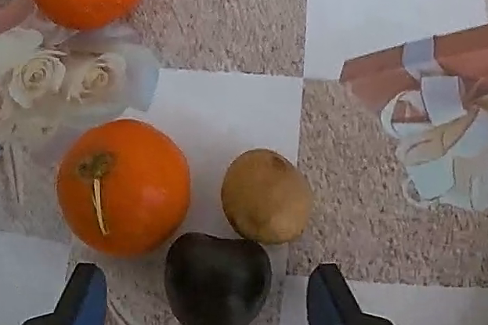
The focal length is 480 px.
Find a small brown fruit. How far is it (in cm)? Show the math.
Position in the image: (267, 199)
Edge pixels: (222, 182), (310, 211)
Span in pixels = sqrt((310 - 222)^2 + (211 - 182)^2) = 93 px
Actual span ≈ 2.5 cm
Distance = focal length * actual span / span in pixels = 480 * 2.5 / 93 = 12.9 cm
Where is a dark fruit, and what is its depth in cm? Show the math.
Position in the image: (215, 279)
Edge pixels: (165, 279), (268, 294)
Span in pixels = sqrt((268 - 165)^2 + (294 - 279)^2) = 104 px
Actual span ≈ 2.7 cm
Distance = focal length * actual span / span in pixels = 480 * 2.7 / 104 = 12.5 cm
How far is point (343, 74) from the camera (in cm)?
14.8
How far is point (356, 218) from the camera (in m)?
0.14
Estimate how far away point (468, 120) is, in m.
0.14
